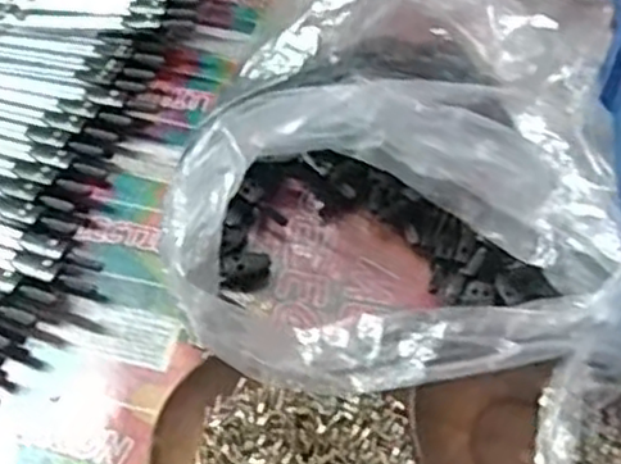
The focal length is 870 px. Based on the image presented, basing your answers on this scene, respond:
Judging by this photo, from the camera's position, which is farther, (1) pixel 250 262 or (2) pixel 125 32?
(2) pixel 125 32

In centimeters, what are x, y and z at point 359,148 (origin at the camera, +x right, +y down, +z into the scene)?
(2.6, -4.4, 45.2)

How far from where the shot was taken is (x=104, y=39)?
1.646 feet

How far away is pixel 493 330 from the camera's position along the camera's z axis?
379 mm

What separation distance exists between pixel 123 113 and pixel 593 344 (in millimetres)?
267

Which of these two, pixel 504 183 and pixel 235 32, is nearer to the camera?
pixel 504 183

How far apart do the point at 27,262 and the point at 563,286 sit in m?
0.245

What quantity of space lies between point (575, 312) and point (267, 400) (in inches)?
5.44

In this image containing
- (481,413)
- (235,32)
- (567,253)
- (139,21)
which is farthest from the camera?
(235,32)

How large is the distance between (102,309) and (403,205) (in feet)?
0.531

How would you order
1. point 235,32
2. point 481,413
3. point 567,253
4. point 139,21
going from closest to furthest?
point 481,413 → point 567,253 → point 139,21 → point 235,32

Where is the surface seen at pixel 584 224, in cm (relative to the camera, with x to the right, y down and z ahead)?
(12.8, -0.3, 41.0)

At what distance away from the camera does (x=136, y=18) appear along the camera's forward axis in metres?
0.506

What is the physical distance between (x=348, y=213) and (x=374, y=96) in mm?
72

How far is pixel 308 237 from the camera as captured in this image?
450 mm

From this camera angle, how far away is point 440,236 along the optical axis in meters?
0.447

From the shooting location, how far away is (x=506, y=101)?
0.499 m

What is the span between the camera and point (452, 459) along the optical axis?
0.352 meters

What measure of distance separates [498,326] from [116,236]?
0.189 meters

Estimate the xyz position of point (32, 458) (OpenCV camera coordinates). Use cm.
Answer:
(-11.0, 8.9, 34.7)

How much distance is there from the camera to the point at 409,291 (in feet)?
1.425

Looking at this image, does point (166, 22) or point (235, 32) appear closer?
point (166, 22)

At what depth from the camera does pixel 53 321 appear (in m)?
0.398
